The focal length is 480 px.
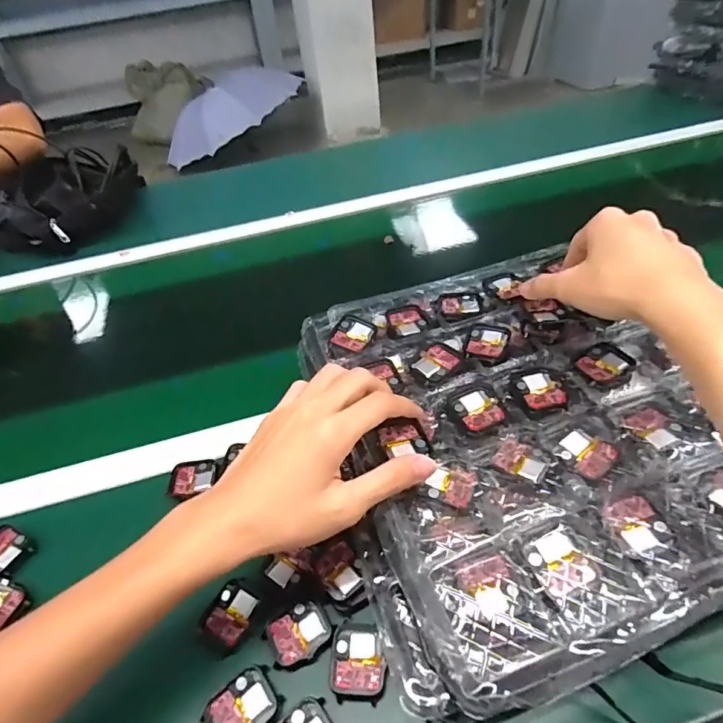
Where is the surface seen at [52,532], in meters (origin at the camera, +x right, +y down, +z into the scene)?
(-0.276, 0.152, 0.428)

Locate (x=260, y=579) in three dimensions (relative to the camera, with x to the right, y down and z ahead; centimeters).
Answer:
(-7.9, 17.0, 37.5)

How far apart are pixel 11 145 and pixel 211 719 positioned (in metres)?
1.004

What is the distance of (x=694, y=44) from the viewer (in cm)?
103.1

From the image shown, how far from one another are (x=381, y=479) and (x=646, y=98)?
128.5 centimetres

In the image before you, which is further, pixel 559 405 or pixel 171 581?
pixel 559 405

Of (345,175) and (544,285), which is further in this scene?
(345,175)

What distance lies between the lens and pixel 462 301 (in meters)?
0.479

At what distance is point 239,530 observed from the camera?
286 mm

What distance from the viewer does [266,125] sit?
2.615 metres

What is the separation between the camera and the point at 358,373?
350 millimetres

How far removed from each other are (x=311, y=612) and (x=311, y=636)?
0.017 metres

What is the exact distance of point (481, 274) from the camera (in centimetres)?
50.6

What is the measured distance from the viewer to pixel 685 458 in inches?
13.12

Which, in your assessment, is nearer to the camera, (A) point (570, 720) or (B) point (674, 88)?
(A) point (570, 720)

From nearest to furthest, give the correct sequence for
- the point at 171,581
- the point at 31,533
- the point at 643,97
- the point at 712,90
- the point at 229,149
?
1. the point at 171,581
2. the point at 31,533
3. the point at 712,90
4. the point at 643,97
5. the point at 229,149

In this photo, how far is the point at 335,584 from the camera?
35.7cm

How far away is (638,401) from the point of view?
379 millimetres

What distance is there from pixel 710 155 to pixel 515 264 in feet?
3.082

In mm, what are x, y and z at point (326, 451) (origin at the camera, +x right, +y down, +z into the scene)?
(-22, 57, 304)

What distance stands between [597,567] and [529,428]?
105 mm

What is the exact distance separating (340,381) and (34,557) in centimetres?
31.3

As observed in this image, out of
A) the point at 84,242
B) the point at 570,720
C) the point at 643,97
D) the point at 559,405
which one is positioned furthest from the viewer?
the point at 643,97
